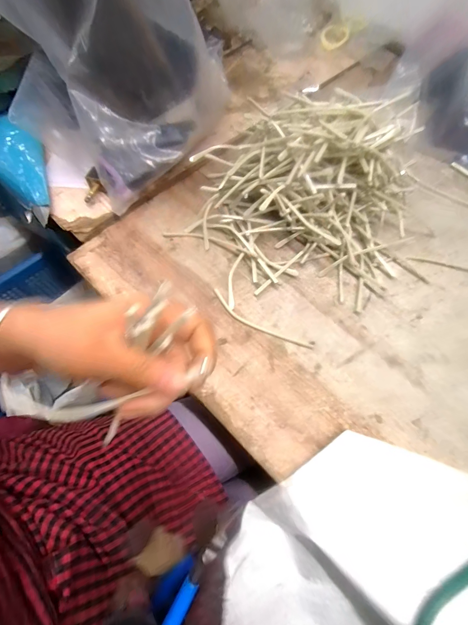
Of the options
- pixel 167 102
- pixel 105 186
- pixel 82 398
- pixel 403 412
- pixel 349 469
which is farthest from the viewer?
pixel 82 398

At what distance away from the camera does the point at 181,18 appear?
1.107 feet

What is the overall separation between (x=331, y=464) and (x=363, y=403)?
75mm

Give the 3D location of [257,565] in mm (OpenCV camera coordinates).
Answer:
(27, 287, 346)

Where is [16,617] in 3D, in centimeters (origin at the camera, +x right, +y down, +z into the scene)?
(-14.4, 20.2, 20.3)

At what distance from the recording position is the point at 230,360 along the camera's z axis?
1.138 ft

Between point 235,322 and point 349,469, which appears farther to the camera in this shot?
point 235,322

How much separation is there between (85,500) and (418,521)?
338 mm

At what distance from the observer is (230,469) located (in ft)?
1.427

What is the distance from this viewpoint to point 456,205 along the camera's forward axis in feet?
1.488

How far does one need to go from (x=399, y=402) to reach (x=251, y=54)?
2.350ft

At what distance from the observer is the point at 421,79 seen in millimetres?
497

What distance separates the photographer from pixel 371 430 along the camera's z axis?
0.316m

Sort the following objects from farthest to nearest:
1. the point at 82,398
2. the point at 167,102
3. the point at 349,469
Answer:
the point at 82,398
the point at 167,102
the point at 349,469

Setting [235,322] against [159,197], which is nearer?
[235,322]

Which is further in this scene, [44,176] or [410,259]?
[44,176]

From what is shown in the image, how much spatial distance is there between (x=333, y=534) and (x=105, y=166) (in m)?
0.487

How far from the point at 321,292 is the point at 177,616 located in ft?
1.079

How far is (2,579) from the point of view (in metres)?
0.208

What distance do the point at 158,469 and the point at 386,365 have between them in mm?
311

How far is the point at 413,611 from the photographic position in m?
0.252

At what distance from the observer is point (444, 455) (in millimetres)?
307

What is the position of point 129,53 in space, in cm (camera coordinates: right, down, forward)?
(-12.8, -31.6, 36.7)
